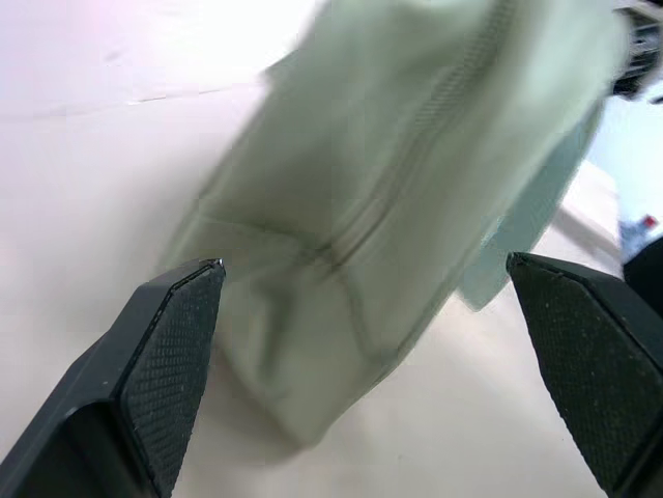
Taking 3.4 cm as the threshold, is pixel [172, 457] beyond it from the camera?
yes
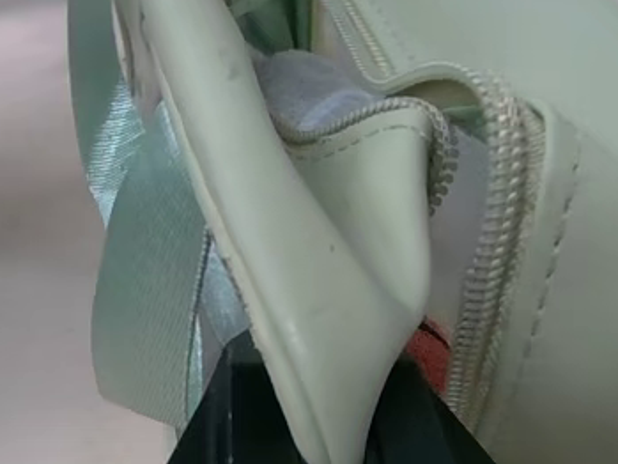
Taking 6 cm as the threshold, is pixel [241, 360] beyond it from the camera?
yes
